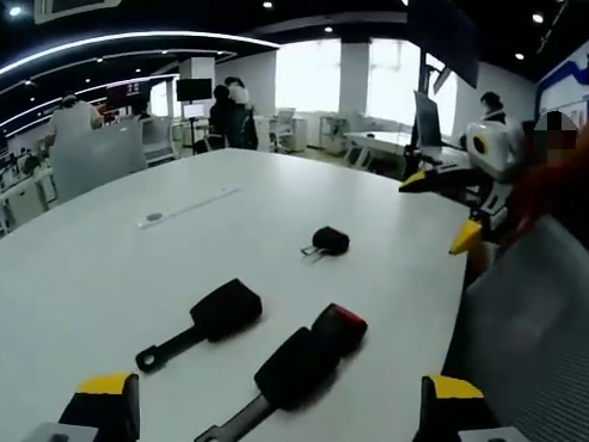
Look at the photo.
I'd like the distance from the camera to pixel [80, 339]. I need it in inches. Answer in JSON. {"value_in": 8}
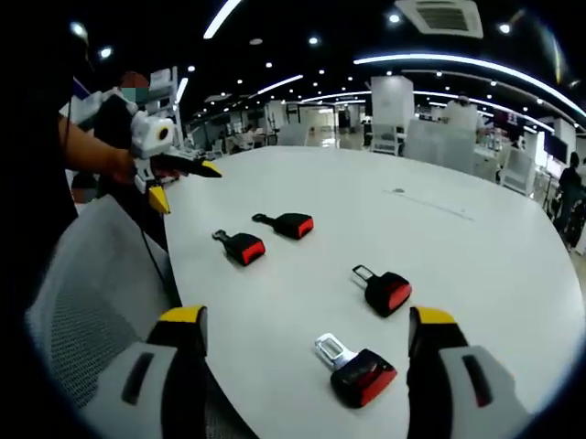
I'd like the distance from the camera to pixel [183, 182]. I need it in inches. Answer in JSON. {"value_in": 37}
